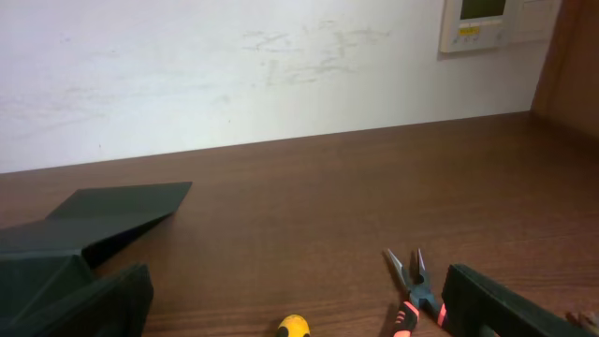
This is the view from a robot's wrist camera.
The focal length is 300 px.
How much further away from here is point <541, 81> than point <312, 217>? 21.3 centimeters
Report the depth value at point <61, 112>. 56.2 centimeters
Check the photo: how much farther is point <145, 256> than point <288, 316>? 11.2 centimeters
Based on this photo, what's the distance between point <61, 112> and point <312, 217>? 51.6 centimeters
What is the depth value of point <65, 285>? 24.7 centimeters
Straight-line distance, point <541, 81> to point <105, 219>? 83.2 centimeters
How long would a straight line from point <288, 316> to point <145, 256> be? 20.9 centimeters
What depth does the camera see point <105, 219> at? 43.2 centimeters
